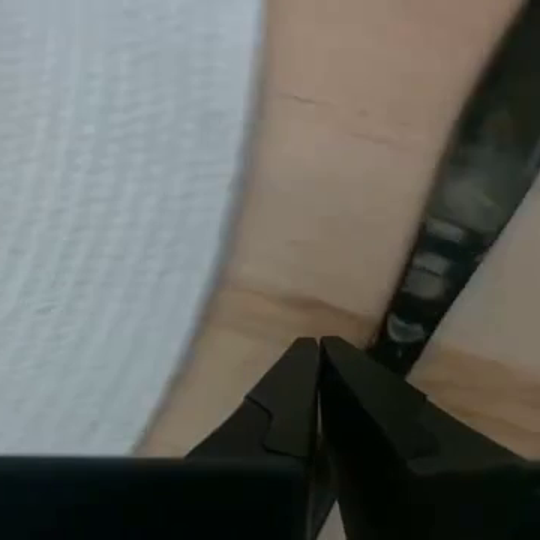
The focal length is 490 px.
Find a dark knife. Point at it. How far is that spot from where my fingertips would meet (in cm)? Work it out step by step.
Where the fingertips would meet: at (317, 354), depth ≈ 10.9 cm
Dark knife: at (492, 179), depth ≈ 10.9 cm
Forward = object depth - fingertip depth = 10.9 - 10.9 = 0.0 cm
Right of the fingertips ≈ 4.0 cm
Down from the fingertips ≈ -3.9 cm
Distance = √(forward² + right² + down²) = √(0.0² + 4.0² + (-3.9)²) = 5.6 cm
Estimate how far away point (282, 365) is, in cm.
8.7
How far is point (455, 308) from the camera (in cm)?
11.3
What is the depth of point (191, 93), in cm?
11.1
